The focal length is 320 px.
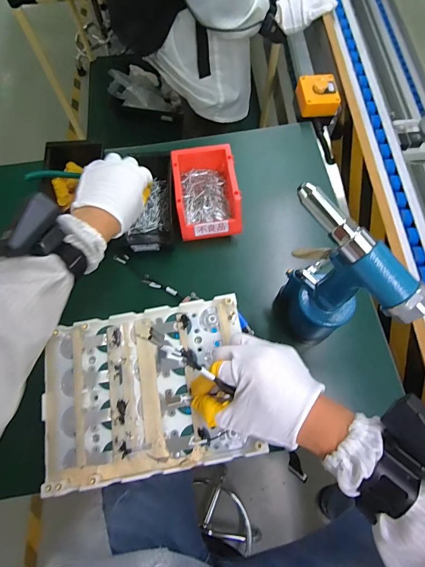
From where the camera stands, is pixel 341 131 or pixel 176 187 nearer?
pixel 176 187

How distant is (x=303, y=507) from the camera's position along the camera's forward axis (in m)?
1.18

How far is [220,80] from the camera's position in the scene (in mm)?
865

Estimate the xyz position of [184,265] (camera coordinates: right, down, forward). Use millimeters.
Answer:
(-53, -35, 620)

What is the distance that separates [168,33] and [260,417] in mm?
883

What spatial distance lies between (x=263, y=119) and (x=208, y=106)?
2.378ft

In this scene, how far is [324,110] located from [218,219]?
361 millimetres

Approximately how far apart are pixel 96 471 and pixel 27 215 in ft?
0.89

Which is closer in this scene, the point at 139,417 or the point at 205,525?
the point at 139,417

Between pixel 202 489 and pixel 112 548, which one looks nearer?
pixel 112 548

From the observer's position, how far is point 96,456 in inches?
13.63

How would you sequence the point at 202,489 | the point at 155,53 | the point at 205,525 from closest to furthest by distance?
the point at 155,53, the point at 205,525, the point at 202,489

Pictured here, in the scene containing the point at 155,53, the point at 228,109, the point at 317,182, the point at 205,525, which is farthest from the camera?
the point at 205,525

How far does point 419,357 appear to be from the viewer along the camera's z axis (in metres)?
0.51

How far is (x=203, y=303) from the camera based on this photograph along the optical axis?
397mm

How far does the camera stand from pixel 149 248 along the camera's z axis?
0.56 meters

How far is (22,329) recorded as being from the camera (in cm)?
29.3

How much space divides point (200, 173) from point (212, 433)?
45.8 centimetres

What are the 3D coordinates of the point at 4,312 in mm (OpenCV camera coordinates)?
(-183, 26, 286)

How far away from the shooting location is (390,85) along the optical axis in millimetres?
1409

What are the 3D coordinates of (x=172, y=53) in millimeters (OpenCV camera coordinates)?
(-100, -574, 810)

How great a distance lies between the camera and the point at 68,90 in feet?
6.60

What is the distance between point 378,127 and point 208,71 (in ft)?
1.49
